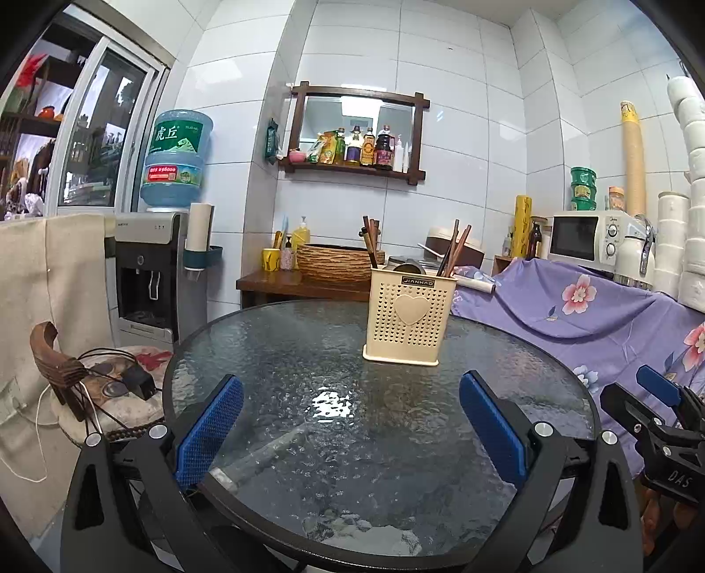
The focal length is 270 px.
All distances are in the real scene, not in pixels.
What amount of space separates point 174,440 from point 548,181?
5.557ft

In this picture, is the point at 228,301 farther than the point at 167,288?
Yes

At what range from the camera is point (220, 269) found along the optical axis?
103.6 cm

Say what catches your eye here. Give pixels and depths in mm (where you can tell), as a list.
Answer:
- round glass table (309, 351)
- microwave (586, 235)
- purple flowered cloth (586, 309)
- cream perforated utensil holder (406, 316): 426 mm
- water dispenser (150, 268)
- basket (335, 263): 1010 mm

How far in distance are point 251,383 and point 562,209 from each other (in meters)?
1.50

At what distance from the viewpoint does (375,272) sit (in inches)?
16.33

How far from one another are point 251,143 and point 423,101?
97.4 cm

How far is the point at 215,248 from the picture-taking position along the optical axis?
3.127 ft

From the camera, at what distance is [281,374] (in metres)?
0.37

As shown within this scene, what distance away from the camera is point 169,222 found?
0.71 m

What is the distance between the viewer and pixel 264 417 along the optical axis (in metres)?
0.27

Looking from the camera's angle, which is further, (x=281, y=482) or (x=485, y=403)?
(x=281, y=482)

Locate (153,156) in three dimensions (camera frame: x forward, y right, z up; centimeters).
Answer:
(68.8, -72.6, 51.0)

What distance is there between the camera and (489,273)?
1.46 metres

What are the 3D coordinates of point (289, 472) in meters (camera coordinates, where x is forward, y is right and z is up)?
(0.200, -0.056, -0.157)

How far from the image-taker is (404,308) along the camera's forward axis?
0.42 metres

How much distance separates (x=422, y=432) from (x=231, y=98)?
133.8 cm

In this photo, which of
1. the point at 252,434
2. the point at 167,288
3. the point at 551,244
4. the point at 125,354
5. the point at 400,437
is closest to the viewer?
the point at 252,434
